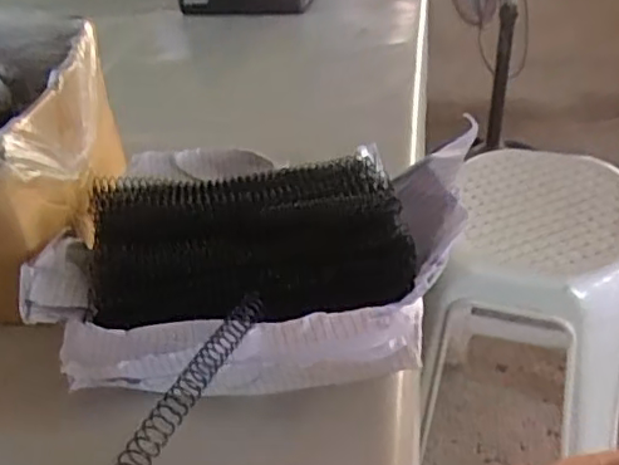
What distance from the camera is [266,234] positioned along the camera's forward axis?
48.8 cm

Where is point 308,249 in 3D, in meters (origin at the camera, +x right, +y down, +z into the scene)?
(-0.001, 0.012, 0.486)

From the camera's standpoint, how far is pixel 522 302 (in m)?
0.918

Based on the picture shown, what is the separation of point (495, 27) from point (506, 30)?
0.045 meters

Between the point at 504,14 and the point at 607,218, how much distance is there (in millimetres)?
791

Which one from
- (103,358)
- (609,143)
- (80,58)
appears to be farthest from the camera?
(609,143)

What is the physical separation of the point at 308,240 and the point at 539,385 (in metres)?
1.107

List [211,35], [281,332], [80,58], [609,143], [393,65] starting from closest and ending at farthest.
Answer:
1. [281,332]
2. [80,58]
3. [393,65]
4. [211,35]
5. [609,143]

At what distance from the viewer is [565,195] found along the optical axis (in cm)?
102.3

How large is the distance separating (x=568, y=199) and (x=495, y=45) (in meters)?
0.759

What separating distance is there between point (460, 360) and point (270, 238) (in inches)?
42.27

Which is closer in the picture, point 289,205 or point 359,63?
point 289,205

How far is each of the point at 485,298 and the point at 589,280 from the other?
0.412 feet

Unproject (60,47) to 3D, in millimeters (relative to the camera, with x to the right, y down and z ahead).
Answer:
(-208, -155, 582)

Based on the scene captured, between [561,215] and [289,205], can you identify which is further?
[561,215]

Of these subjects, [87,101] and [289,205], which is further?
[87,101]

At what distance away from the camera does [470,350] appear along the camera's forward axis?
4.771 feet

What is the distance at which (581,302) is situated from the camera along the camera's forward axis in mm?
911

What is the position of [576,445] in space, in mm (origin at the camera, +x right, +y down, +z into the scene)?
(339, 272, 939)

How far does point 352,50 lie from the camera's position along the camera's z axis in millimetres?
861

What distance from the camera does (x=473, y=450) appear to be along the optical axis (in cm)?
128.6

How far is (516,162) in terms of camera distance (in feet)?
3.566

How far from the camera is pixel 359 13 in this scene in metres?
0.967
